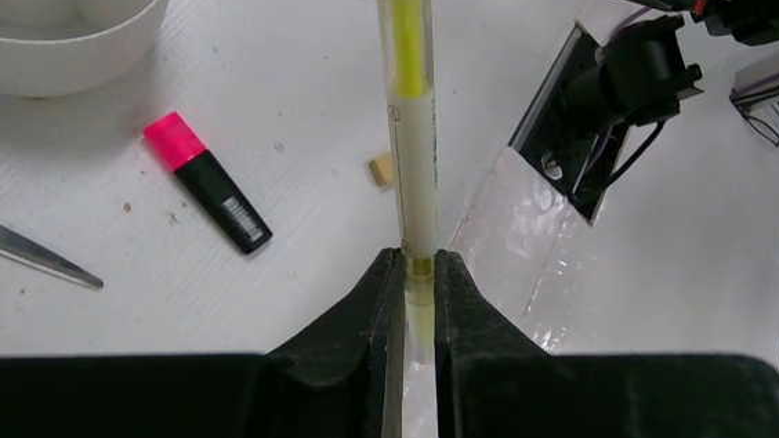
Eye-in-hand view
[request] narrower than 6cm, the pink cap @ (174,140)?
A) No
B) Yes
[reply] B
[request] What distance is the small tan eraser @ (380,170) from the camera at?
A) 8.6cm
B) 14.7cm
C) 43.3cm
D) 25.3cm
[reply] C
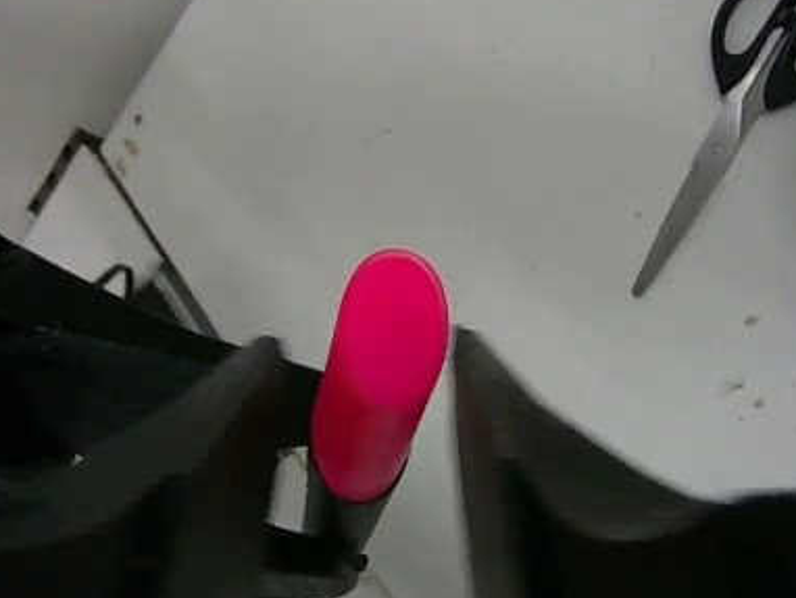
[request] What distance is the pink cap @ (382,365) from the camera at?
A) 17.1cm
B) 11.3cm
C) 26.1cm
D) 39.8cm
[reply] B
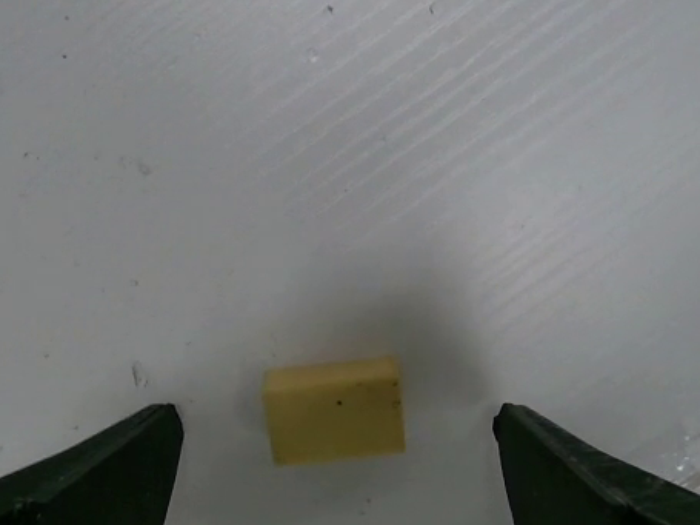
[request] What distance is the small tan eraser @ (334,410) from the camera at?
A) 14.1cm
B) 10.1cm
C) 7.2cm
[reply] A
